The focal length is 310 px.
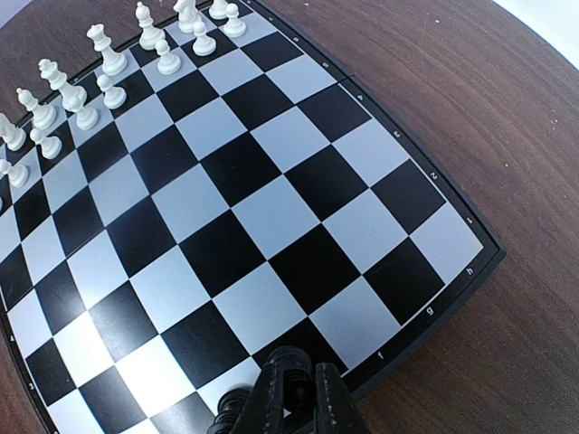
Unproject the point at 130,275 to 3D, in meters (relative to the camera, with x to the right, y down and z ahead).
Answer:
(-0.081, 0.030, 0.136)

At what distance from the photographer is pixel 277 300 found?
135 millimetres

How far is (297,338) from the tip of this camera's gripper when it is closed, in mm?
38

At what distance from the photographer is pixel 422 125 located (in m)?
0.187

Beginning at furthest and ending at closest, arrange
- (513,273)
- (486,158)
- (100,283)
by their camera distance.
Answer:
(486,158), (513,273), (100,283)

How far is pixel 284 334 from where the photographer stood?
13.0cm

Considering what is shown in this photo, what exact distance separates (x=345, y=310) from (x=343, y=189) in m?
0.059

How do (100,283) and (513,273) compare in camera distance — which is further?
(513,273)

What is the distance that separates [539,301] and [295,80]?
8.36 inches

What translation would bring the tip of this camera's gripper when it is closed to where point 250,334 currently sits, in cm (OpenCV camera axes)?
(-2.1, -0.1, 3.8)

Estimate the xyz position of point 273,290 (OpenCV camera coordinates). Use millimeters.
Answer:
(-9, 34, 136)

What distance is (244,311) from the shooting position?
13.3 cm

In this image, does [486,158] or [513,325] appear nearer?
[513,325]

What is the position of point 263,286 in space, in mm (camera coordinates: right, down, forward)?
(-14, 32, 137)

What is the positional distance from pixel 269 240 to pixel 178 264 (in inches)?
1.78

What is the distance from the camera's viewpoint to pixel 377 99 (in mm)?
172

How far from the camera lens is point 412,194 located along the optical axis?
0.153 meters

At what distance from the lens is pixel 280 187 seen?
15.2cm

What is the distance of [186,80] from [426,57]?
7.19 inches

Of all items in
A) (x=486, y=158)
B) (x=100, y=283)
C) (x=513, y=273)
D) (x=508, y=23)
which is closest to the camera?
(x=100, y=283)

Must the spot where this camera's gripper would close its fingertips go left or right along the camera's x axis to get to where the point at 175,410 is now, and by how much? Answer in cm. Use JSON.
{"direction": "left", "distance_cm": 5.7}

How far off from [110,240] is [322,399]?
0.427ft

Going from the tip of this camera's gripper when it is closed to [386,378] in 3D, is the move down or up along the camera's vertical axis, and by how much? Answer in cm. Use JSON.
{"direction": "down", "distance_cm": 3.0}

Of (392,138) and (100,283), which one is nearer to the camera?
(100,283)

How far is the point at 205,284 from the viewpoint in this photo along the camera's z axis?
0.447ft

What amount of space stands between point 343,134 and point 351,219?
49 mm

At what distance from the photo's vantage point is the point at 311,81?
17.4cm
